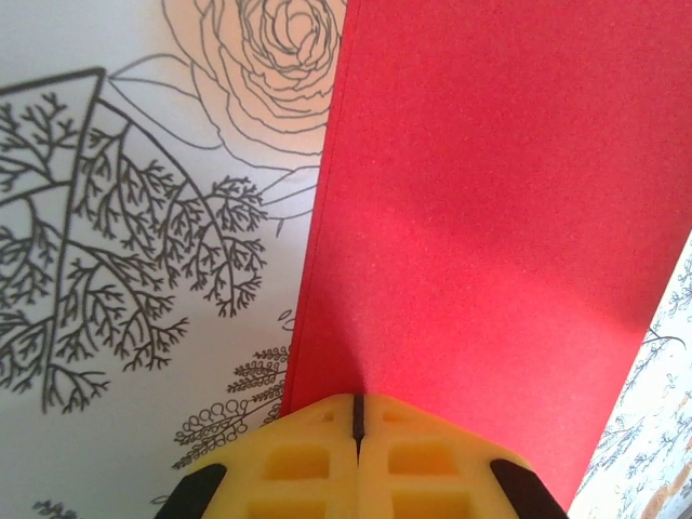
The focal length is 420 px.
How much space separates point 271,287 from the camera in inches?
2.93

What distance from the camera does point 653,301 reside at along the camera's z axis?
0.159 meters

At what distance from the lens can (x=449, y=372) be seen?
10.7 cm

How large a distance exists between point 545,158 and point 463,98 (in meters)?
0.032

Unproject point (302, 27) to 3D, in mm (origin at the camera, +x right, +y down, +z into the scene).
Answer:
(-7, -36, 64)

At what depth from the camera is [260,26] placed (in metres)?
0.061

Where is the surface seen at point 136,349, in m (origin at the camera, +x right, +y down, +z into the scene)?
(-0.033, 0.014, 0.065)

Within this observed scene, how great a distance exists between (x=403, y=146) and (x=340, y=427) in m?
0.052

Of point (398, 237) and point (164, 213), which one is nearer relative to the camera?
point (164, 213)

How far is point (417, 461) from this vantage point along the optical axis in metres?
0.072

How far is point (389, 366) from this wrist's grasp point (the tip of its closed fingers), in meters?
0.013

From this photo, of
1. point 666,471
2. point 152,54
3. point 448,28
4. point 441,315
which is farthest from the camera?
point 666,471

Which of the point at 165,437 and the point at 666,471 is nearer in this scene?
the point at 165,437

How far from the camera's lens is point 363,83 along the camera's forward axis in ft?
0.234

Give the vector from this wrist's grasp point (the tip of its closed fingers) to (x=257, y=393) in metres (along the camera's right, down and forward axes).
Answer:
(-0.019, -0.009, -0.014)

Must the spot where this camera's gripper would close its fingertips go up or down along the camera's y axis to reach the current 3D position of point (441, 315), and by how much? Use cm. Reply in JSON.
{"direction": "up", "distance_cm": 2.1}

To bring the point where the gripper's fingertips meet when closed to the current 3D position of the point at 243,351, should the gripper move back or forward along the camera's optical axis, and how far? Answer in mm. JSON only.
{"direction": "back", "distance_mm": 19}

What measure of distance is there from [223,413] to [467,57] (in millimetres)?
81

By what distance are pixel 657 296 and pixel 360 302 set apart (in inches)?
5.43

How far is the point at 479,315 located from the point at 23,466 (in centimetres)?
9.4

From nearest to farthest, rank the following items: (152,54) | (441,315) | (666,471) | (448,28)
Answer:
(152,54) → (448,28) → (441,315) → (666,471)

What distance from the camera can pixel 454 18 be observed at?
7.6cm

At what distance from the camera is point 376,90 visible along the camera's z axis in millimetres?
73

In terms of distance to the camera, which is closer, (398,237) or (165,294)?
(165,294)

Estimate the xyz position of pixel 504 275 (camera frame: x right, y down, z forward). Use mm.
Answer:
(39, 4, 107)

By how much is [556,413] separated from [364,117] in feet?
0.421

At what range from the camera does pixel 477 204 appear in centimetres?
9.4
